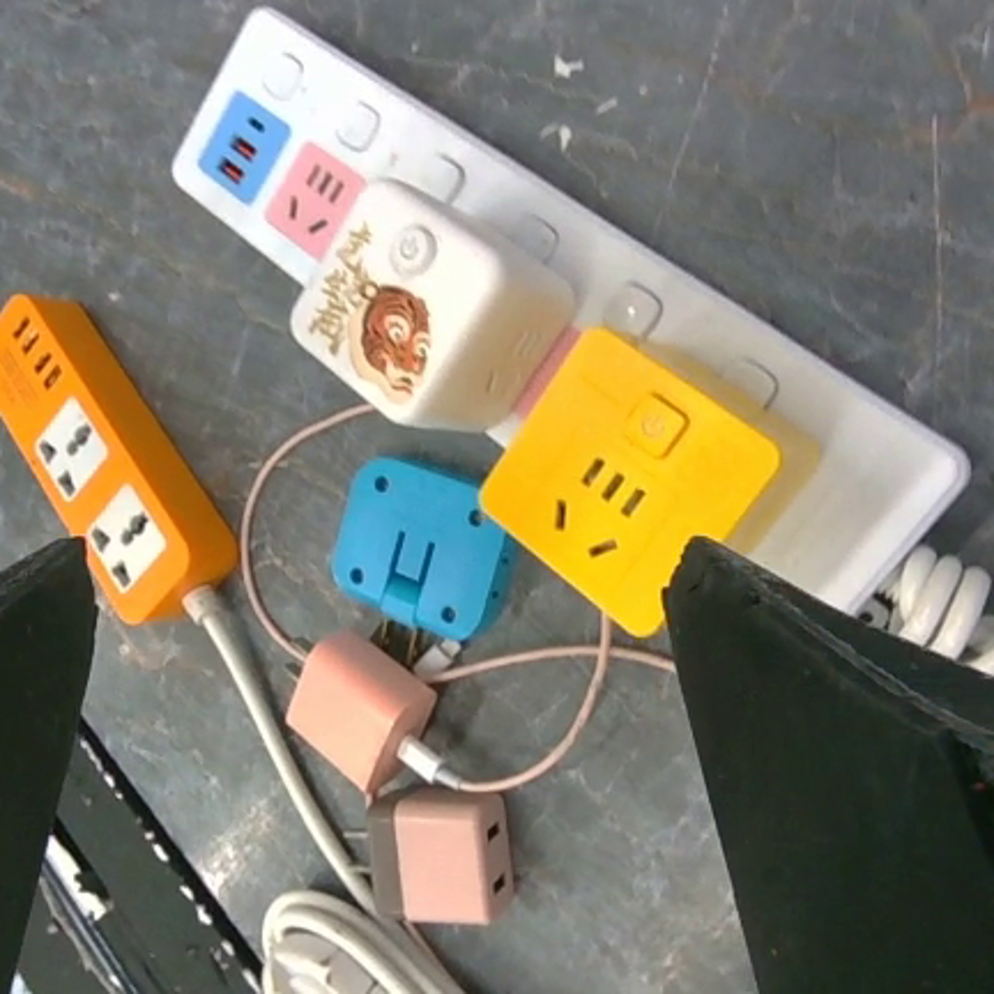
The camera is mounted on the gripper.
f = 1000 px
Input: Suppose the image is rotated 180 degrees. Which of the white power strip or the yellow cube adapter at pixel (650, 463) would end up nearer the bottom edge?
Output: The white power strip
Input: If I put my fingers on the left side of the yellow cube adapter, from the camera's view, are they between the yellow cube adapter and the white power strip?
Output: Yes
Input: In top-left-origin pixel coordinates, would checking whether the y of the yellow cube adapter exceeds the y of the white power strip return true?
Output: Yes
Input: Which direction should the yellow cube adapter be nudged, left or right, to bring it sideways toward the white power strip in the picture?
Output: Left
Input: If the yellow cube adapter were picked up and set down right beside the white power strip, would it have moved mostly away from the camera or toward the camera?
Output: Away from the camera
